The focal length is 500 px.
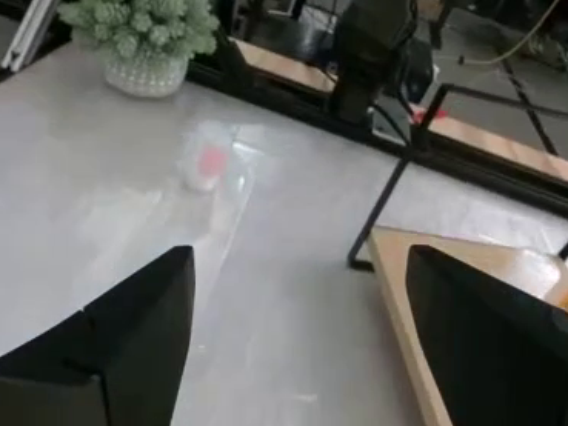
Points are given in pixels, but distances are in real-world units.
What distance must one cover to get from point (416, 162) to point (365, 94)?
0.108m

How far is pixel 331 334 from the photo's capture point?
39.2cm

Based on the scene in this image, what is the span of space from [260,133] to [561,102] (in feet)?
11.924

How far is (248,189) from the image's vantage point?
1.628 feet

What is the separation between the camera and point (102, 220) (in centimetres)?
40.8

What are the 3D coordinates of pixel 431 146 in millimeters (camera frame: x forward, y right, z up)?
(659, 192, 87)

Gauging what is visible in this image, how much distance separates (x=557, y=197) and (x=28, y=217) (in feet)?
2.014

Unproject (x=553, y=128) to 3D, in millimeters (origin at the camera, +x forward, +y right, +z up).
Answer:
(3175, 1692, 535)

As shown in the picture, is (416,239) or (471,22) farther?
(471,22)

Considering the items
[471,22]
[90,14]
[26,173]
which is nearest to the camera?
[26,173]

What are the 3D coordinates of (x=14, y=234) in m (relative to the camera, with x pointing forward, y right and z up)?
(0.370, -0.203, -0.016)

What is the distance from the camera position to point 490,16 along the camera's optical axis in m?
3.845

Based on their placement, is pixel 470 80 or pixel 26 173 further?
pixel 470 80

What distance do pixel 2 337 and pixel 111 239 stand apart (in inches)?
4.36

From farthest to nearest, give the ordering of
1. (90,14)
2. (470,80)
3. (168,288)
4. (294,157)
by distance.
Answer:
(470,80) > (294,157) > (90,14) > (168,288)

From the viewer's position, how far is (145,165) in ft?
1.566

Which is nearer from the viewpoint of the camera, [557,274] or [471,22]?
[557,274]

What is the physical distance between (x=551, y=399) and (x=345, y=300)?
362 mm

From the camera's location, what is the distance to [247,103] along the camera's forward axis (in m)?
0.626

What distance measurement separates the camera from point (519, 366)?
0.071 metres

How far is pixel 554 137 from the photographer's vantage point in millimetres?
3033

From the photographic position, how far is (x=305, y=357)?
369 mm

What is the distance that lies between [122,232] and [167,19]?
0.739ft
